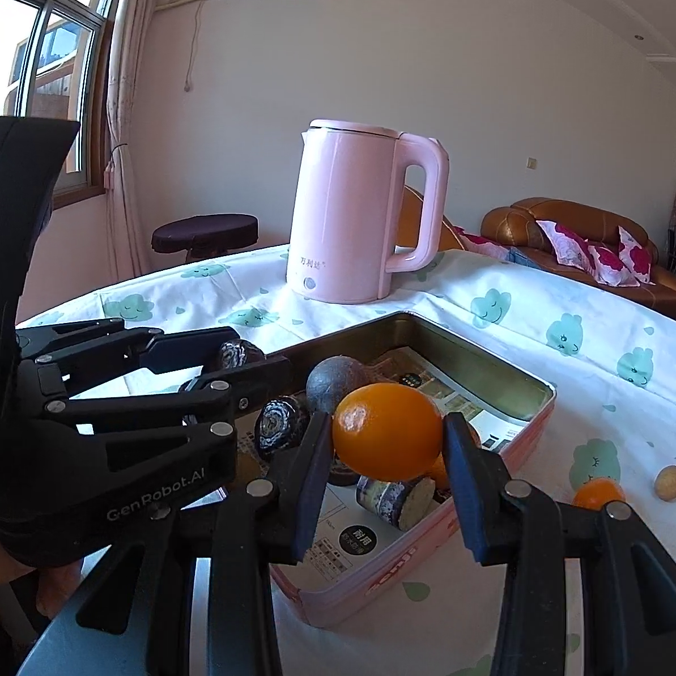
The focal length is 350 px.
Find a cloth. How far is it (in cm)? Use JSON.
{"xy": [650, 392], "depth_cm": 29.2}
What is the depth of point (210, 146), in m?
1.738
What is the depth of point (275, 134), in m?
1.834
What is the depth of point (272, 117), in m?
1.776
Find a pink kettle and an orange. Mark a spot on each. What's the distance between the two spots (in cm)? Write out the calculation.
Pink kettle: pixel (344, 259), depth ≈ 39.6 cm
Orange: pixel (388, 430), depth ≈ 10.8 cm
Gap in the image plane ≈ 12.5 cm
Depth gap = 39.6 - 10.8 = 28.8 cm
Straight-line distance = sqrt(gap in the image plane^2 + depth gap^2) = sqrt(12.5^2 + 28.8^2) = 31.4 cm
